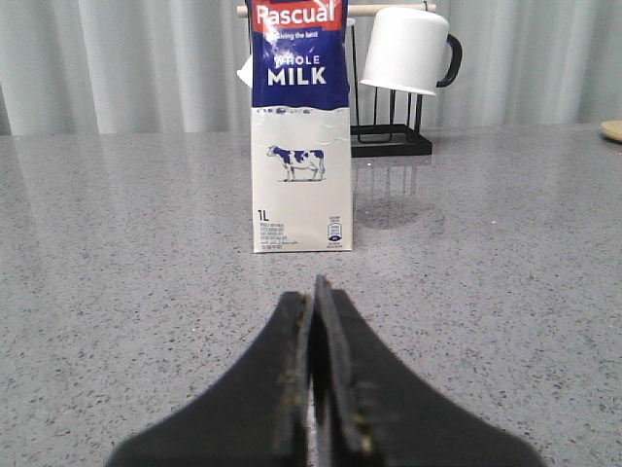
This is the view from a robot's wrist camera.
So how far away from us is the milk at (300, 125) in this picture? Answer: 31.5 cm
So how far away from us is the spot at (169, 27) in this picture? Answer: 72.3 cm
So how far away from us is the spot at (216, 280) in this picture? Answer: 32.3 cm
So how far away from us is the spot at (54, 430) in this picture? Answer: 20.7 cm
So how far away from us is the spot at (340, 125) in this picture? Answer: 31.7 cm
So how far away from us is the spot at (31, 62) in this picture? Answer: 72.3 cm
